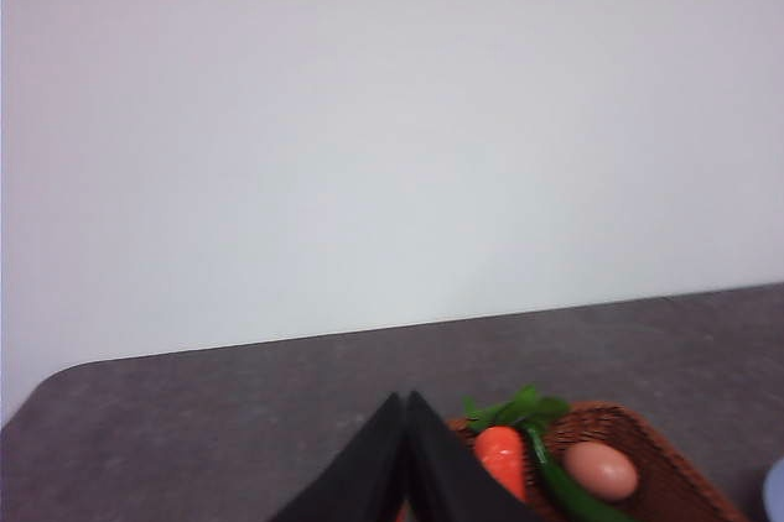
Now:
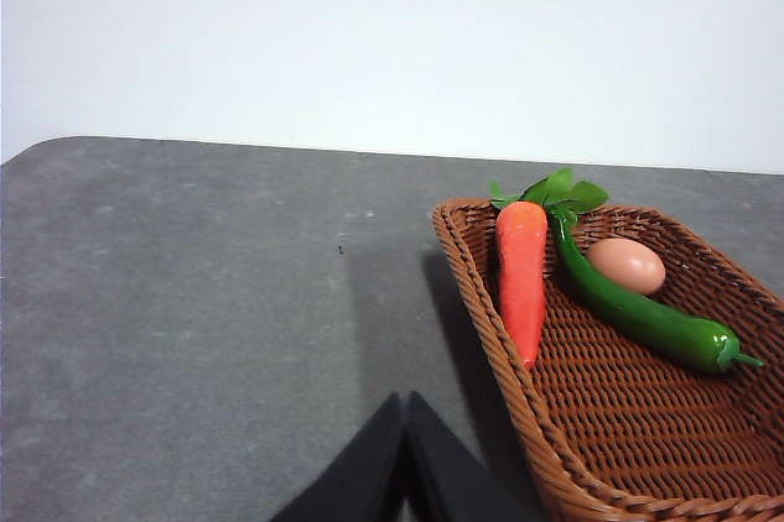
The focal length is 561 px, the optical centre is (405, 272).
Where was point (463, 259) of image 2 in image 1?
hidden
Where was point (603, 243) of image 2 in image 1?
[576, 448]
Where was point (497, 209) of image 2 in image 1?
[474, 431]
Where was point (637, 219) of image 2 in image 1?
[603, 415]
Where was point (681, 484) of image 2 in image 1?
out of view
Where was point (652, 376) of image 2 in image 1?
out of view
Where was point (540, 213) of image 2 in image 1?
[513, 437]
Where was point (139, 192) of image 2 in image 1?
[142, 432]
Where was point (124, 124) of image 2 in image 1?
[121, 348]
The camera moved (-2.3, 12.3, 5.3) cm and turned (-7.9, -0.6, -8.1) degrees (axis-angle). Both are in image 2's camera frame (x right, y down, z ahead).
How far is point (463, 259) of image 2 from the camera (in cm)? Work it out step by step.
Match in image 1: hidden, so can't triangulate
Depth: about 35.2 cm
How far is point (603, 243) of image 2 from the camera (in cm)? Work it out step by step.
Match in image 1: (576, 448)
Lens distortion: small
With the camera's turn undone = (576, 448) rotated by (7.9, 0.6, 8.1) degrees = (556, 388)
Disparity in y = 388 - 243 = 145 px
Pixels from centre = 388 - 272 = 116 px
Depth = (focal length * move down - pixels from centre * move ahead) / disparity = (561 * 12.3 - 116 * 5.3) / 145 = (6900.3 - 614.8) / 145 = 6285.5 / 145 = 43.3 cm
